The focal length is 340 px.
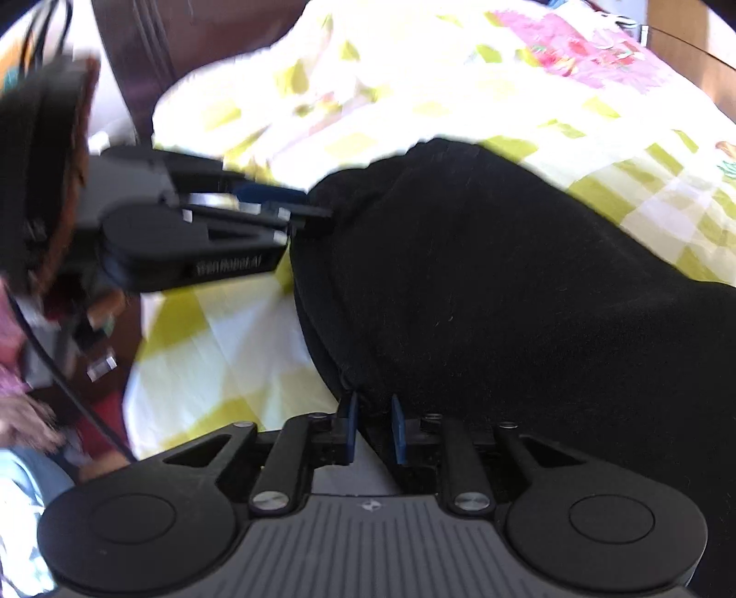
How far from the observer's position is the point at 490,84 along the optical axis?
0.378m

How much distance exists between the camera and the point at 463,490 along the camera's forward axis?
0.058 m

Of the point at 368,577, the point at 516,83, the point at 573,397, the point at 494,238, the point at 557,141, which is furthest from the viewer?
the point at 516,83

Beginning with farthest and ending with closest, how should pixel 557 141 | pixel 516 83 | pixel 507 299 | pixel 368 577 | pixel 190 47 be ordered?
pixel 190 47 > pixel 516 83 > pixel 557 141 > pixel 507 299 > pixel 368 577

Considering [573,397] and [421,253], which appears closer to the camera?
[573,397]

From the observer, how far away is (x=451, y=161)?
216mm

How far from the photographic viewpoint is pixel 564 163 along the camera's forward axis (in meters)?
0.285

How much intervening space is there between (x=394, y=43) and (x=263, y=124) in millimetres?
263

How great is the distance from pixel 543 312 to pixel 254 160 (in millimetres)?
351

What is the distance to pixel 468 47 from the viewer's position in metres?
0.454

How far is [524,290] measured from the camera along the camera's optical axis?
15.5 cm

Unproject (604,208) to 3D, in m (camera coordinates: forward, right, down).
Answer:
(0.239, 0.208, -0.096)

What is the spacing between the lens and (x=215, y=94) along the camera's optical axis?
40.3cm

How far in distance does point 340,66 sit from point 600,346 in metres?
0.541

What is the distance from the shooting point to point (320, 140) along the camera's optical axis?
373 mm

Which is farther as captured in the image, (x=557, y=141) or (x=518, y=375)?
(x=557, y=141)

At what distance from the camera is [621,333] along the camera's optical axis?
0.129 meters

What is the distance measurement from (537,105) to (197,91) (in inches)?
23.59

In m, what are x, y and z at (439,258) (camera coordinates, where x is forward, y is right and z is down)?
(0.176, 0.037, -0.031)

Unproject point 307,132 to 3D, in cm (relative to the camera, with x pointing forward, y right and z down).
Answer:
(38.7, -7.8, -23.4)

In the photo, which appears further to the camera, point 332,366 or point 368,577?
point 332,366

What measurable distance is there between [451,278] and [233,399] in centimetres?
13.0

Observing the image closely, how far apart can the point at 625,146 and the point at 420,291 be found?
0.397 meters
